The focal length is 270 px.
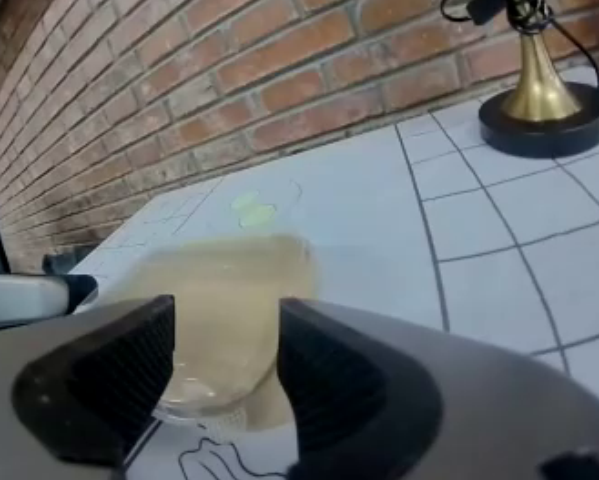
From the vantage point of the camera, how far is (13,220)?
1000 millimetres

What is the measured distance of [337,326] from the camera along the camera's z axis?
0.289 ft

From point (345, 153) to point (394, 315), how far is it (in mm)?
250

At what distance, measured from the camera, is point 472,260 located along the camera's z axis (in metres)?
0.170

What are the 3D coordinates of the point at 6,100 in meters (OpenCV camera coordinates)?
(-0.957, -0.412, 0.498)

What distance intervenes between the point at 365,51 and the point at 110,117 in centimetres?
54.5

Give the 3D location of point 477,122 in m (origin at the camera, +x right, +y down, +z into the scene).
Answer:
(0.211, -0.120, 0.284)

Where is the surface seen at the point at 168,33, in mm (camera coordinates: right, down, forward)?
(-212, -350, 344)

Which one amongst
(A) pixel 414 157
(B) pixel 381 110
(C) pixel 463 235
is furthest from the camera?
(B) pixel 381 110

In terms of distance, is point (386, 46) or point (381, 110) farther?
point (381, 110)

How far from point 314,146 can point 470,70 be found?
0.265 metres

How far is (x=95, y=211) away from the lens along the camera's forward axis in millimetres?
706

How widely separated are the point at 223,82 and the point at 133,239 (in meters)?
0.306

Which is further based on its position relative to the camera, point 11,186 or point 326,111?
point 11,186

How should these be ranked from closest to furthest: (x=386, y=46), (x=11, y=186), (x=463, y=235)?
(x=463, y=235) → (x=386, y=46) → (x=11, y=186)

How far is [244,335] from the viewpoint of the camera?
19.4 cm

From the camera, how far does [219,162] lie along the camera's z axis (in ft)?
1.640

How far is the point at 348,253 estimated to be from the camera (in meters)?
0.221

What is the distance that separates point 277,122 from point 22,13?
2.460 feet

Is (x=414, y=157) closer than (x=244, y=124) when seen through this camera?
Yes

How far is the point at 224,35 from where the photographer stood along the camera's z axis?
34.1 cm

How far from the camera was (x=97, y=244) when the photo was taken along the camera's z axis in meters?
0.823

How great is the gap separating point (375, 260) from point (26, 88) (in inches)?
37.85
